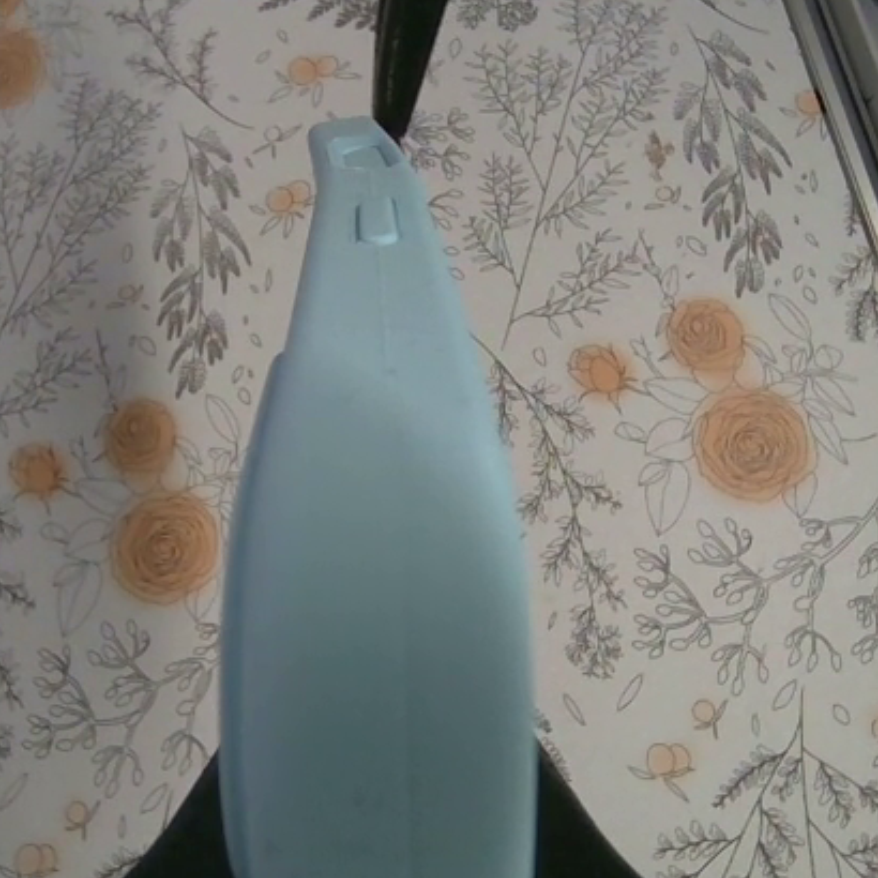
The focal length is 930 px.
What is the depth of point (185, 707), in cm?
30.6
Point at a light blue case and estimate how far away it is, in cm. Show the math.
Position in the image: (380, 634)
Opposite edges: (238, 507), (512, 507)
Span in the image = 512 − 238 = 274 px
Actual span ≈ 1.9 cm
Distance from the camera = focal length × actual span ÷ span in the image = 930 × 1.9 ÷ 274 = 6.4 cm
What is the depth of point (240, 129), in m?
0.367
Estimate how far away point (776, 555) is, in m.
0.303
